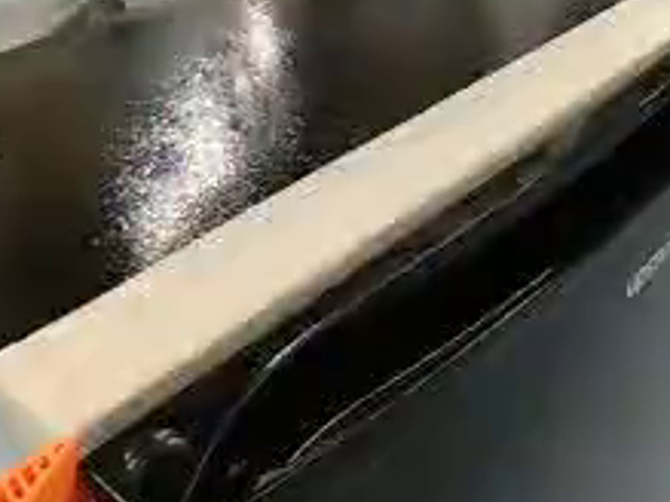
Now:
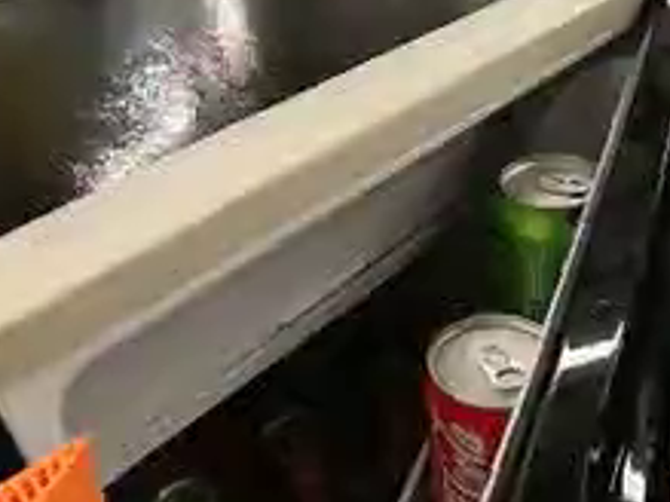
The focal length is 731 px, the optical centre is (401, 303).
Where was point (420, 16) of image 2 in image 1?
[522, 31]
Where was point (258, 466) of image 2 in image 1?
hidden
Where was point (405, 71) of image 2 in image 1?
[525, 88]
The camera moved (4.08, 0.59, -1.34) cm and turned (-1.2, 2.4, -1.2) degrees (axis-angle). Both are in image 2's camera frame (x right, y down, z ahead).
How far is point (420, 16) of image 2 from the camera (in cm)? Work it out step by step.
In image 1: (522, 31)
Lens distortion: small
Without the rotation = (522, 31) rotated by (1.2, -2.4, 1.2) degrees = (497, 17)
Disparity in x = 497 - 420 = 77 px
Pixels from centre = 497 - 401 = 96 px
Depth = (focal length * move right - pixels from centre * move ahead) / disparity = (731 * 4.08 - 96 * (-1.34)) / 77 = (2982.48 - (-128.64)) / 77 = 3111.12 / 77 = 40.4 cm
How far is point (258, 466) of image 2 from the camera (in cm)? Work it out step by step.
In image 1: hidden, so can't triangulate
Depth ≈ 58.3 cm
